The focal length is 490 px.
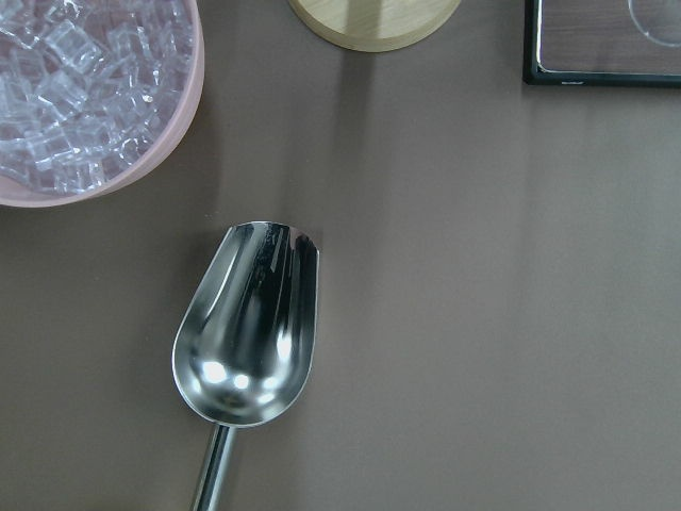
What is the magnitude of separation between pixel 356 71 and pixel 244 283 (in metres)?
0.19

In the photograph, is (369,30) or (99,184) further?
(369,30)

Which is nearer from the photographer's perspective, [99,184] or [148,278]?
[99,184]

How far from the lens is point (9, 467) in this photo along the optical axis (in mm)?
394

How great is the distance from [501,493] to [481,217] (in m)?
0.22

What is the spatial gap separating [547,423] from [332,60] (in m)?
0.33

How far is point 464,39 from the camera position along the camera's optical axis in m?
0.38

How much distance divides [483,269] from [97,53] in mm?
322

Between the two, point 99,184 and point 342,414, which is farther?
point 342,414

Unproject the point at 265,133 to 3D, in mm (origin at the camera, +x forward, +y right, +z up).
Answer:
(387, -60, 95)

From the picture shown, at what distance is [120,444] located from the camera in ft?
1.29

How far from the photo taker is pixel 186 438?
1.288ft

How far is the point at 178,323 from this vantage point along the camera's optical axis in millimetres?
391

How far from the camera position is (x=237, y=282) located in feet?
1.19

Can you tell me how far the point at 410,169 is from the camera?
386 millimetres

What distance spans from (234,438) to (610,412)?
0.30m

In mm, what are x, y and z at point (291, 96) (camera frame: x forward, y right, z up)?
(386, -40, 124)

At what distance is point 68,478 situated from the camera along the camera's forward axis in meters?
0.39

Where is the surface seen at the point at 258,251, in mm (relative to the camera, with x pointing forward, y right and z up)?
(369, -63, 2)

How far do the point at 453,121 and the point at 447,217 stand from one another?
2.95 inches

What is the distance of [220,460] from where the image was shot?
1.135 ft
